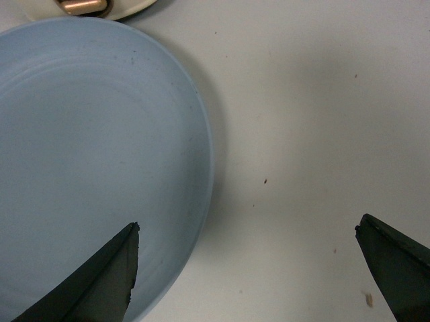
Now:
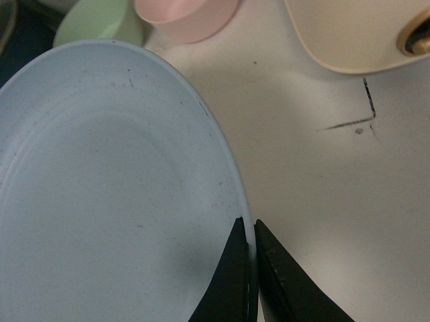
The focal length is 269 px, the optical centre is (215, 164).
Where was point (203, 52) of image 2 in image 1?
out of view
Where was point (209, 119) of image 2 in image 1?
moved
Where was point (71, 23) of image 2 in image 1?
out of view
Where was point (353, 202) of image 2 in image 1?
[25, 149]
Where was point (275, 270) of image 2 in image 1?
on the gripper
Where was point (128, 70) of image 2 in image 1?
moved
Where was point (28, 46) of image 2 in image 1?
out of view
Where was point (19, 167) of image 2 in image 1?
out of view
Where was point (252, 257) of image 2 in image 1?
on the gripper
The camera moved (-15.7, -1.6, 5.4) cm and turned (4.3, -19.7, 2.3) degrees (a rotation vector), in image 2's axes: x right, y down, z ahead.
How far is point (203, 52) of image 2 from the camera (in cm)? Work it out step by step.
Same point in image 1: out of view, so can't triangulate
Depth by eye ≈ 28.6 cm
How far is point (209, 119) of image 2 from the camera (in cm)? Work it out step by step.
Same point in image 1: it moved, so can't triangulate
Depth by eye ≈ 9.8 cm
